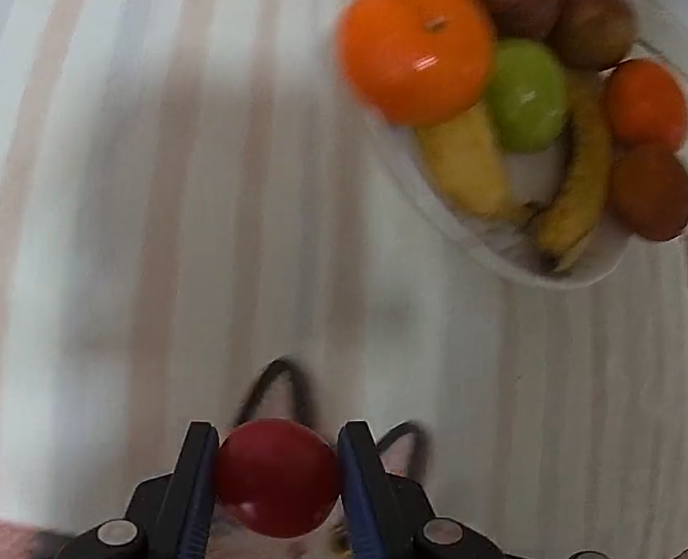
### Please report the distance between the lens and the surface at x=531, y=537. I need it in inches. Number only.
9

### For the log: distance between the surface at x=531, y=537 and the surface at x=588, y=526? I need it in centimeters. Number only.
5

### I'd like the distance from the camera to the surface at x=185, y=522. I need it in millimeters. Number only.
76

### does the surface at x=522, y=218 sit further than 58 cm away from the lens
No

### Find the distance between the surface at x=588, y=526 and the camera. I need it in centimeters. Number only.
25

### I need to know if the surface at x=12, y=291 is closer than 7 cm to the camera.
No

